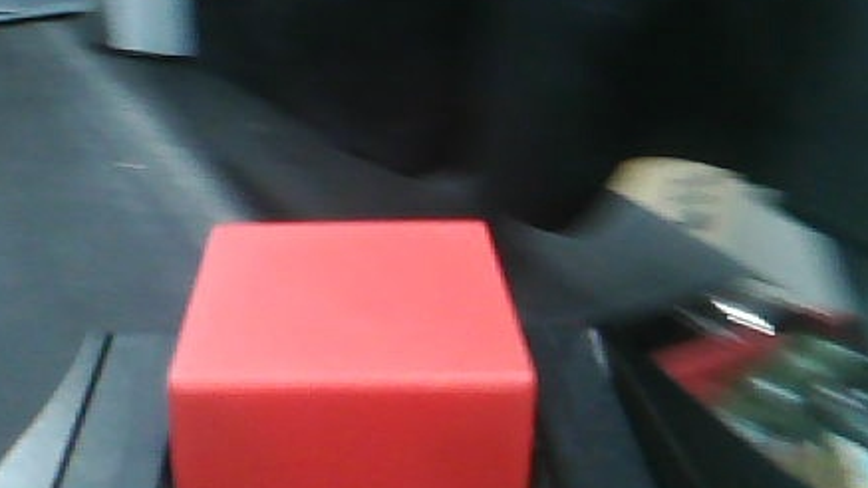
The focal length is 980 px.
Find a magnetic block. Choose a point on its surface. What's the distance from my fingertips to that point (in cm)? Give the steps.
Where the fingertips would meet: pixel (340, 372), depth ~ 12.0 cm
Magnetic block: pixel (350, 383), depth ~ 8.3 cm
Forward = object depth - fingertip depth = 8.3 - 12.0 = -3.7 cm
Right of the fingertips ~ 0.1 cm
Down from the fingertips ~ -0.9 cm
Straight-line distance = sqrt(forward**2 + right**2 + down**2) = sqrt((-3.7)**2 + 0.1**2 + (-0.9)**2) = 3.8 cm
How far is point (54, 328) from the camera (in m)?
0.566
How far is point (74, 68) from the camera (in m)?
0.983
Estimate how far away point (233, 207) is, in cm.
72.0
